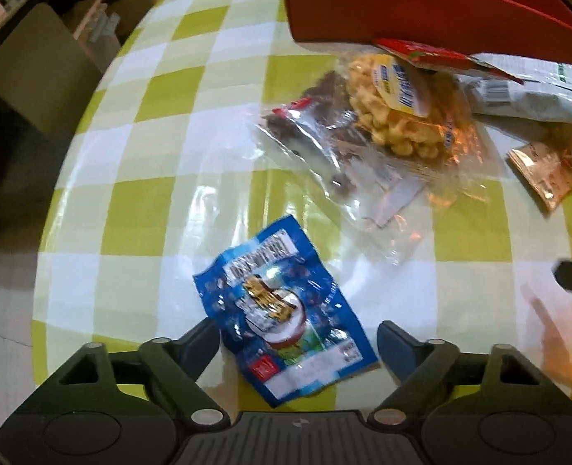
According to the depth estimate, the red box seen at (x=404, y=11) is 18.3 centimeters from the camera.
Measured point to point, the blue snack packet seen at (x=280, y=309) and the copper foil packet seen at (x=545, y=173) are 20.1 centimeters apart.
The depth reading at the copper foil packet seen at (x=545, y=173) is 15.7 centimeters.
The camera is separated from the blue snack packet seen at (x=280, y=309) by 15.3 centimeters.
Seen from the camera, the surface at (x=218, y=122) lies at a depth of 21.2 centimeters.
